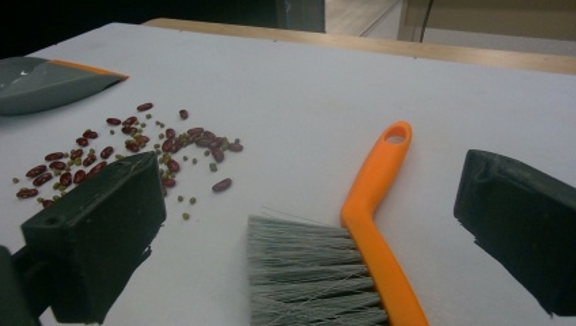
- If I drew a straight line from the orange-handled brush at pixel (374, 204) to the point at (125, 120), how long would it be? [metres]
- About 0.272 metres.
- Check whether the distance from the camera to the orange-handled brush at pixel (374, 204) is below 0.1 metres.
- Nope.
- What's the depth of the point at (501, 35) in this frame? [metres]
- About 1.227 metres.
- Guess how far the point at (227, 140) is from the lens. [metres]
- About 0.270 metres.
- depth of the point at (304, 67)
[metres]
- About 0.371 metres.
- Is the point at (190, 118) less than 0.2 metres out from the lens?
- Nope.
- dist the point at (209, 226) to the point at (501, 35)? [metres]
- About 1.514 metres.
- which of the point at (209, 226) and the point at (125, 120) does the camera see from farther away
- The point at (125, 120).
